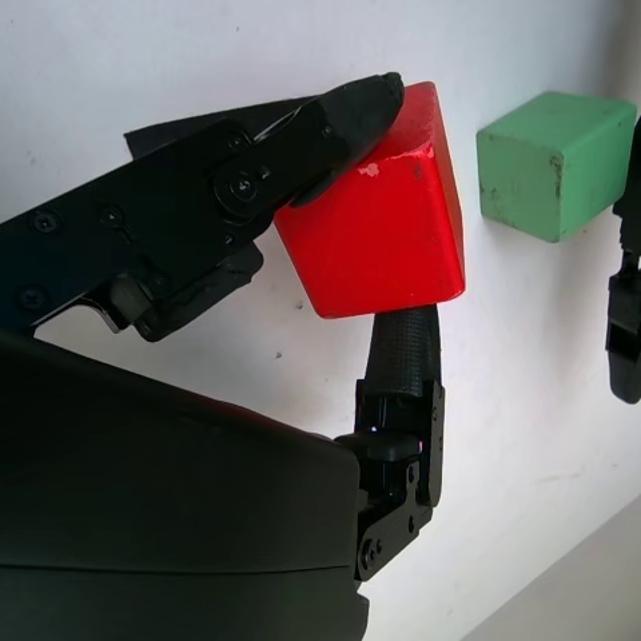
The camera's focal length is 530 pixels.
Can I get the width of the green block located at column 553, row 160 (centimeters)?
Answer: 6.6 cm.
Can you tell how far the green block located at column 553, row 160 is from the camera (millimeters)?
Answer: 216 mm.
